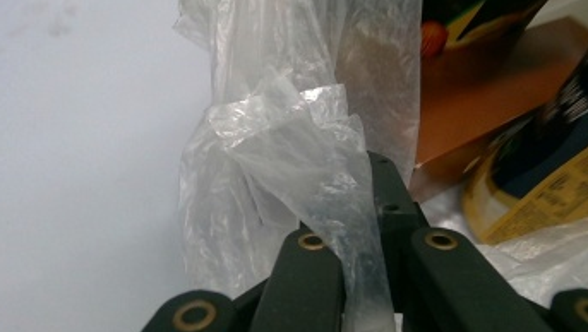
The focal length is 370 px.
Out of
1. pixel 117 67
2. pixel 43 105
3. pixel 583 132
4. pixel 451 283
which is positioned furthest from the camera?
pixel 117 67

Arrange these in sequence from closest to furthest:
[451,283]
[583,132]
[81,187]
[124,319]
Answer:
[451,283], [583,132], [124,319], [81,187]

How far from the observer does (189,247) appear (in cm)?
15.4

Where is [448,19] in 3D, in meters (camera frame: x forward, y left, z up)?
(0.160, -0.069, 0.065)

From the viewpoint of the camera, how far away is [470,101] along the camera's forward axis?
0.162m

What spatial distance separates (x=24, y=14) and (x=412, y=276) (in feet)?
0.921

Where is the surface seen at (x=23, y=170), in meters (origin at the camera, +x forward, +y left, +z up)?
(0.174, 0.122, -0.002)

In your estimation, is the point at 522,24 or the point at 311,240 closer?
the point at 311,240

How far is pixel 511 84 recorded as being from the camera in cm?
17.1

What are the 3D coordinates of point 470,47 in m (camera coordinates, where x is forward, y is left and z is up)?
(0.182, -0.090, 0.060)

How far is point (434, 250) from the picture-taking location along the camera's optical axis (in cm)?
6.9

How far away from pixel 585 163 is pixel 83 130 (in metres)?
0.219

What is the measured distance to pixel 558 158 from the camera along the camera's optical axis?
131 mm

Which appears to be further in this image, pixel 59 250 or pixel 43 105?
pixel 43 105

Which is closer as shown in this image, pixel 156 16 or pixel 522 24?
pixel 522 24

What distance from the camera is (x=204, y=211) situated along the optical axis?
0.155 metres

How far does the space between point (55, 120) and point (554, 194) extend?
23.1 cm

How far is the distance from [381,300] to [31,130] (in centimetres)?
19.0

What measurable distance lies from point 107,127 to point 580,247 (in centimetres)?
22.8

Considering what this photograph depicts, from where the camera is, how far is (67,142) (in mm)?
186

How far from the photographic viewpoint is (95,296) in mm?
146

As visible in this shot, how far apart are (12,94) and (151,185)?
9.5cm

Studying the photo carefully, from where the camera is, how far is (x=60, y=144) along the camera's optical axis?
18.5 cm
